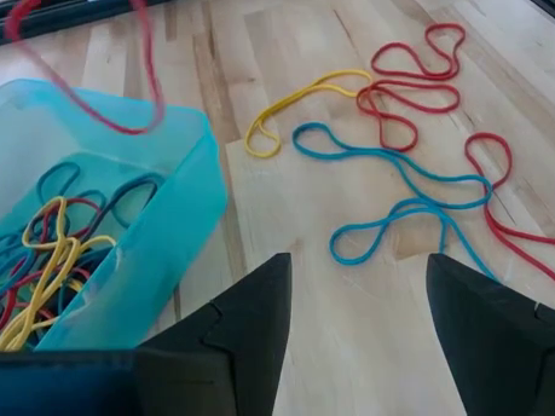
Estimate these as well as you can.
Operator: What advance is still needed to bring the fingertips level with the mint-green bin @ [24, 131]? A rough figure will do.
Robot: 20 centimeters.
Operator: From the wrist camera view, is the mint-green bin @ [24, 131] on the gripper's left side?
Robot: Yep.
